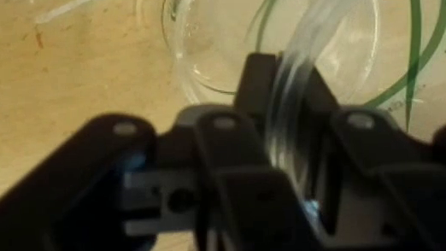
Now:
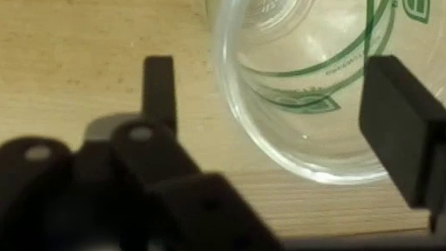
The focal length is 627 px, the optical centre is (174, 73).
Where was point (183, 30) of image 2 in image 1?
[143, 63]
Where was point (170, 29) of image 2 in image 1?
[132, 65]
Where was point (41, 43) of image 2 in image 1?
[33, 110]
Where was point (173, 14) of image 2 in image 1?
[131, 53]
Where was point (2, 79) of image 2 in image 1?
[11, 148]
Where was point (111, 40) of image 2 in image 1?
[88, 89]
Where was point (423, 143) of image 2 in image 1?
on the gripper
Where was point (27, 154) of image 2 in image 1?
on the gripper
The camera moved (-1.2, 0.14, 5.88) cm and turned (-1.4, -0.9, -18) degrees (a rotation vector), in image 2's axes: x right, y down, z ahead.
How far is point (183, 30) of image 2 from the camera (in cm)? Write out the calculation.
In image 1: (143, 63)
Lens distortion: small
Without the rotation = (143, 63) rotated by (1.4, 0.9, 18) degrees = (160, 40)
Shift in x = 160 - 183 = -23 px
Pixels from centre = 160 - 174 = -14 px
Depth = (focal length × move right - pixels from centre × move ahead) / shift = (627 × (-1.2) - (-14) × 5.88) / (-23) = (-752.4 - (-82.32)) / (-23) = -670.08 / (-23) = 29.1 cm
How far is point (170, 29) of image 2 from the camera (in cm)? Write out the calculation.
In image 1: (132, 65)
Lens distortion: small
Without the rotation = (132, 65) rotated by (1.4, 0.9, 18) degrees = (149, 39)
Shift in x = 149 - 170 = -21 px
Pixels from centre = 149 - 174 = -25 px
Depth = (focal length × move right - pixels from centre × move ahead) / shift = (627 × (-1.2) - (-25) × 5.88) / (-21) = (-752.4 - (-147)) / (-21) = -605.4 / (-21) = 28.8 cm
